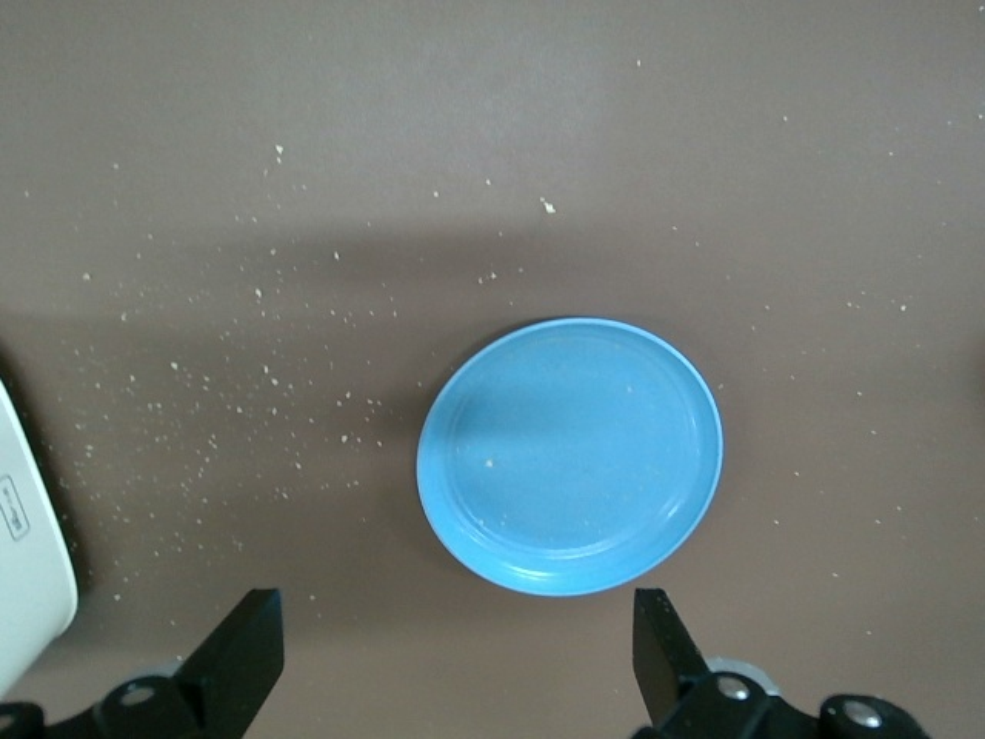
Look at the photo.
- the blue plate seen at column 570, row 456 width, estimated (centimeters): 20
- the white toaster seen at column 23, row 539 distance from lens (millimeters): 340
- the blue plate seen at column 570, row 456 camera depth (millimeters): 400
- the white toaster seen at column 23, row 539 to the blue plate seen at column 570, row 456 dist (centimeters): 33
